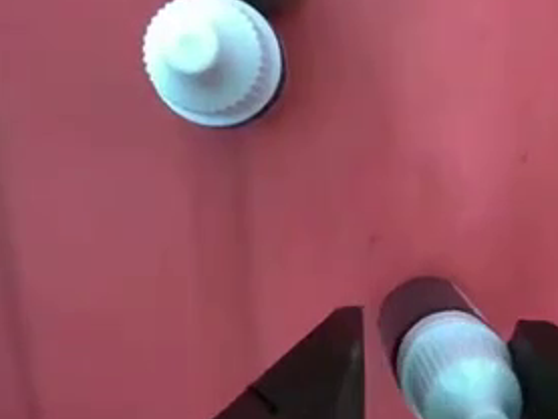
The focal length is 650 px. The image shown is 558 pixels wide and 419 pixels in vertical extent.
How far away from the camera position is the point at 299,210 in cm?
12.6

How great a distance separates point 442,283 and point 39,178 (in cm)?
7.8

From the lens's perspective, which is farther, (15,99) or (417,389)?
(15,99)

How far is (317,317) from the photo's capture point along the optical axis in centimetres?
12.9

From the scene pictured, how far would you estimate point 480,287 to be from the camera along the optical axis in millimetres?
126

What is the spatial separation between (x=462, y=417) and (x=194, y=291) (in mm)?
62

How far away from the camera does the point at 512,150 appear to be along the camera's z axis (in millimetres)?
122

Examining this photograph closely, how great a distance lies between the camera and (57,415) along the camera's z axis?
0.134 meters

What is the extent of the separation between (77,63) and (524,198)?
0.286 ft

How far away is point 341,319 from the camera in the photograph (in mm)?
99

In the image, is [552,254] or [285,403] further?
[552,254]

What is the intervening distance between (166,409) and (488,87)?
0.089 metres

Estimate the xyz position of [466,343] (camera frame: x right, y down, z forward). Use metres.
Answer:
(0.027, 0.019, 0.091)

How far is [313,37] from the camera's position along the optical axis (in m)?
0.122

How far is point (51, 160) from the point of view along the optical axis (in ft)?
0.418

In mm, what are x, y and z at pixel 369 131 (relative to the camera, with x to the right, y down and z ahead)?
(18, -15, 124)

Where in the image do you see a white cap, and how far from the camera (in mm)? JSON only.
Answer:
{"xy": [452, 369], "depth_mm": 88}

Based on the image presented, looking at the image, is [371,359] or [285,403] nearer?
[285,403]
